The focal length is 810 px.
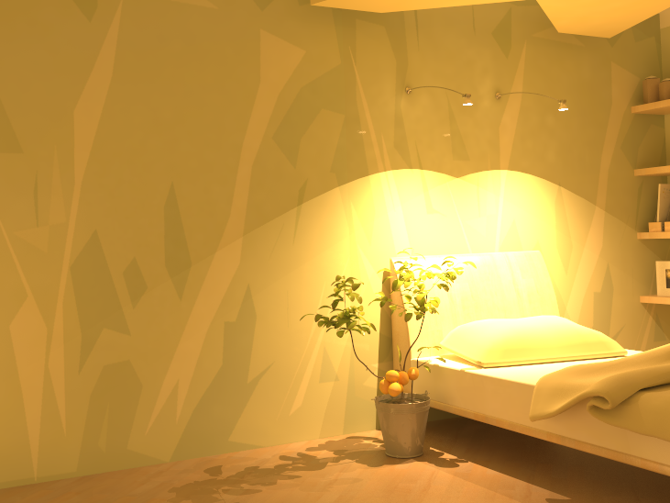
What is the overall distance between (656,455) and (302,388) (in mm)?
1769

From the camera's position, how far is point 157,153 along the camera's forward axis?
3.73 meters

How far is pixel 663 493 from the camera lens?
317 centimetres

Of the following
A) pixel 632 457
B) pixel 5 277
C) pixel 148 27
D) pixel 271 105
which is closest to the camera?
pixel 632 457

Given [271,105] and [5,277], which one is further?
[271,105]

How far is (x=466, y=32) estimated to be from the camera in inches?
181

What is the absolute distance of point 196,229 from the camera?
3.82 metres

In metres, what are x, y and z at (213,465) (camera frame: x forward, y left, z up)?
(3.69, 0.55, -0.96)

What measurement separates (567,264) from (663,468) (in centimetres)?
224

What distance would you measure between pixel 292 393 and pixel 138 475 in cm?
86

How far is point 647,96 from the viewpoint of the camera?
513cm

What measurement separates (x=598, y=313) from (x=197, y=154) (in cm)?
271

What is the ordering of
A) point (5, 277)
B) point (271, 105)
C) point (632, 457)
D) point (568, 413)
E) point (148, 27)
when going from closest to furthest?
point (632, 457) < point (568, 413) < point (5, 277) < point (148, 27) < point (271, 105)

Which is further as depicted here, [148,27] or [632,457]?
[148,27]

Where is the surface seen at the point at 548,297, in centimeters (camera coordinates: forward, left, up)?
(465, -120, -26)

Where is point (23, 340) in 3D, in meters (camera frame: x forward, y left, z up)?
(3.45, 1.33, -0.38)

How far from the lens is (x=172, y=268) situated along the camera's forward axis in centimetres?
377

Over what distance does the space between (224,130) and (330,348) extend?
4.00 ft

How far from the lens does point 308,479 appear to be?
345 centimetres

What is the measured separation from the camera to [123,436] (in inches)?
144

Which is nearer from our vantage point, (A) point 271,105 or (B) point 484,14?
(A) point 271,105

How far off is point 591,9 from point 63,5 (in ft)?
8.72

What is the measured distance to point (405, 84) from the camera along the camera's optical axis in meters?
4.39
